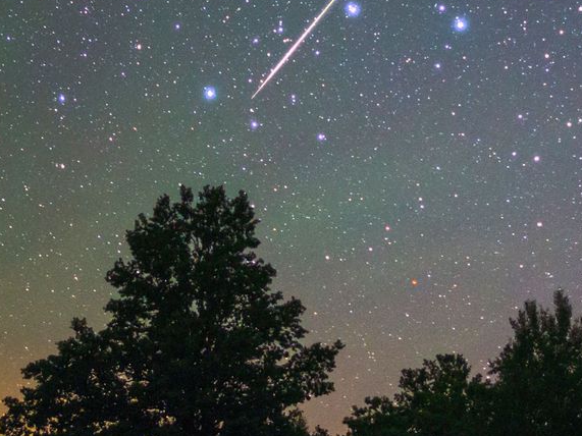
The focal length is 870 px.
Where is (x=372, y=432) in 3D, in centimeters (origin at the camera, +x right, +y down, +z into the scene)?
(445, 1161, 4756)

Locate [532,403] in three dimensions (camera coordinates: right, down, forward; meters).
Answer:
(14.10, 10.82, 50.77)

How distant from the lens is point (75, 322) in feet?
133

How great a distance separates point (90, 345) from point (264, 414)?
8.36m

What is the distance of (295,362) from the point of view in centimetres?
4085

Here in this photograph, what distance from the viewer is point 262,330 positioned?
1585 inches

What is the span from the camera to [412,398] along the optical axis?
226 feet

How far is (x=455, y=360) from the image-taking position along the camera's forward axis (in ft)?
245

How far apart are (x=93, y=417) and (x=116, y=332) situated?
392 cm

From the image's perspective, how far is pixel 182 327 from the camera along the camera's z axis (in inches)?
1494

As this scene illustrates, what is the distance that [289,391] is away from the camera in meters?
39.3

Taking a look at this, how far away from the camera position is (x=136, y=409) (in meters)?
37.3

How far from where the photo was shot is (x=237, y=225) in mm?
42035

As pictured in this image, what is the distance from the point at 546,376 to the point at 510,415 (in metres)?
9.56

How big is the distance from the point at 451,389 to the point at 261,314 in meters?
29.1

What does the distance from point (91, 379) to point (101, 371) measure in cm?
54

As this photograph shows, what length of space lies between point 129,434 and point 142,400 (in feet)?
5.77

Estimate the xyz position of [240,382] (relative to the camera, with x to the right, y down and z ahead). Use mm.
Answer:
(-2216, 7228, 38725)
